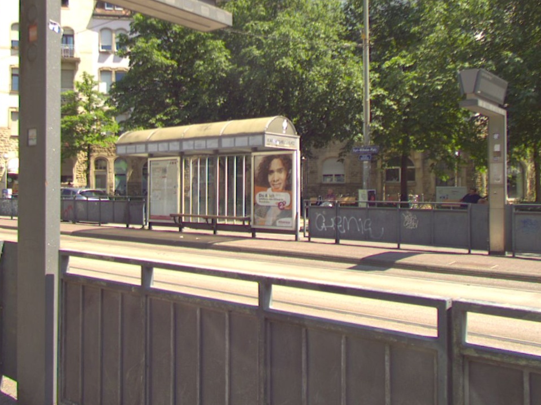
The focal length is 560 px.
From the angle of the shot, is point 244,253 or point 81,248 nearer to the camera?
point 244,253

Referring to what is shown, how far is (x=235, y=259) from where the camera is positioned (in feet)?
37.5

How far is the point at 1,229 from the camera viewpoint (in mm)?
18037

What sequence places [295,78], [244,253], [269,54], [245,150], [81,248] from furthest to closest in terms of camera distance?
[295,78], [269,54], [245,150], [81,248], [244,253]

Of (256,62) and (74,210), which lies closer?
(74,210)

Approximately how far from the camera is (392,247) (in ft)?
41.8

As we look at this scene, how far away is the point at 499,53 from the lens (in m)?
21.5

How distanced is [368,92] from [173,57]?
1157cm

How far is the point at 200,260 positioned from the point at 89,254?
266cm

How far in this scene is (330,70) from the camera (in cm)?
2358

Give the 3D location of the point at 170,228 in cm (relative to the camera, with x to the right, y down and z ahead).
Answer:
(-290, 72, 1606)

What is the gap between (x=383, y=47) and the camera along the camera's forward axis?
27.0 m

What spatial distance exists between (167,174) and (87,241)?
2970 millimetres

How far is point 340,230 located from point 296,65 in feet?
36.8

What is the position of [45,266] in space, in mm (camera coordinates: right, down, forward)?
(-4132, 1159, 9994)

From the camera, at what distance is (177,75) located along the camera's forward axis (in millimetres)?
30468

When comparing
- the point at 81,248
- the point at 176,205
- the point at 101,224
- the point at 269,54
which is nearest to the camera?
the point at 81,248

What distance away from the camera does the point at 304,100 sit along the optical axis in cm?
2333

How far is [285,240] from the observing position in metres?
14.0

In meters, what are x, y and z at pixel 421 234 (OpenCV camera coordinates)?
(3.02, 0.62, 11.95)

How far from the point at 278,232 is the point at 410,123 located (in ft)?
42.7

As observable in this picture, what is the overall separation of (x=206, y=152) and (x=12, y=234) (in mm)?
7103

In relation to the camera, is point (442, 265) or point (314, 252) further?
point (314, 252)
